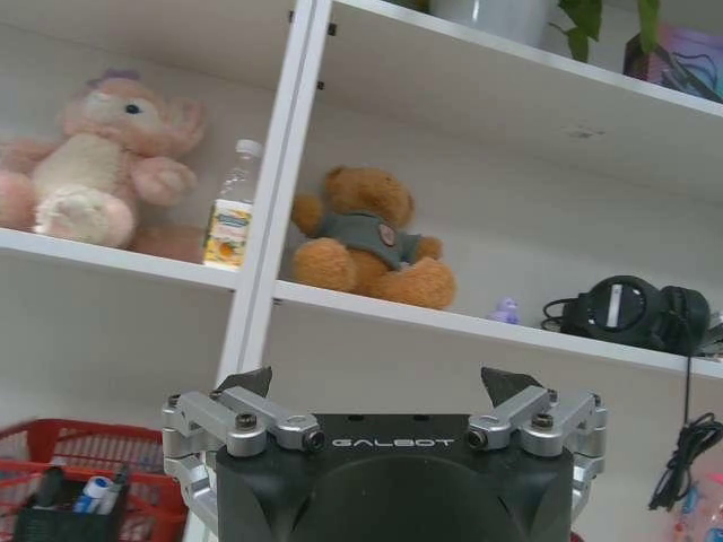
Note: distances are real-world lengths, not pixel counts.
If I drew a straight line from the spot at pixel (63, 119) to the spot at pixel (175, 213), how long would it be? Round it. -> roughly 0.19 metres
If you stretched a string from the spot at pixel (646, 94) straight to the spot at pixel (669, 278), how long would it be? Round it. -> Estimated: 0.41 metres.
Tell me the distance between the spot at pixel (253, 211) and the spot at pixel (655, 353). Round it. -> Looks like 0.50 metres.
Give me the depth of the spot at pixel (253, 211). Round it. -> Its depth is about 0.46 metres.
